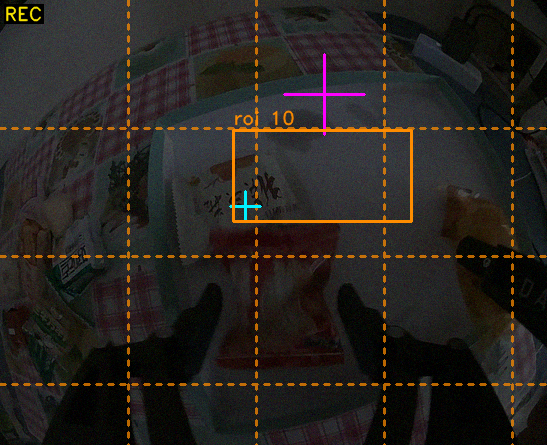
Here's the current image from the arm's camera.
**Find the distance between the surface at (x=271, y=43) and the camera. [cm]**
21.4

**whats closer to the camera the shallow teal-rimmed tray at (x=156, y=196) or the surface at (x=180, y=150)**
shallow teal-rimmed tray at (x=156, y=196)

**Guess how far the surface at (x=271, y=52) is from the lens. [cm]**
20.9

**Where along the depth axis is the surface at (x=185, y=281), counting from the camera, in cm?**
13.8

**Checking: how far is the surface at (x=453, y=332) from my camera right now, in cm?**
11.6

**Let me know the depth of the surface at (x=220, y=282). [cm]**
14.0

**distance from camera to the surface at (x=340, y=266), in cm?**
13.9

